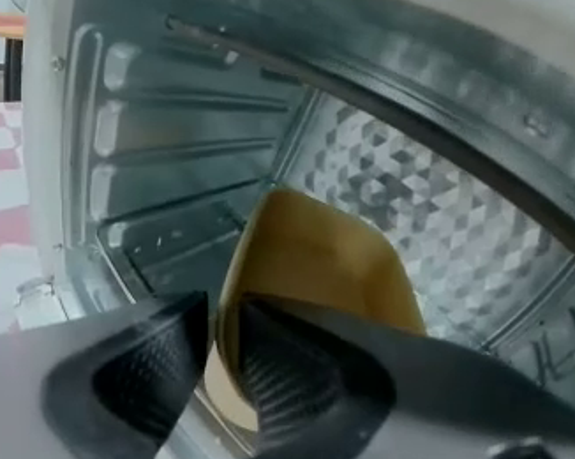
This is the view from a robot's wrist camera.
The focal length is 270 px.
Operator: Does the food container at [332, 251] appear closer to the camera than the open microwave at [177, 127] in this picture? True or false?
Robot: false
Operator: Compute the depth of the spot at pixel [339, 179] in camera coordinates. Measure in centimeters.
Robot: Close to 29.0 cm.
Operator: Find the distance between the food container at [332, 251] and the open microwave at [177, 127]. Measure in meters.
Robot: About 0.136 m.
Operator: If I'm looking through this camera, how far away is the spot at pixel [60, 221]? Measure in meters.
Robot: About 0.127 m from the camera.
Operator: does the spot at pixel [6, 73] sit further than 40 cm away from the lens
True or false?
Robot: true
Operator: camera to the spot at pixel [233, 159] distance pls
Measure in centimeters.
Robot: 23.1 cm or so.
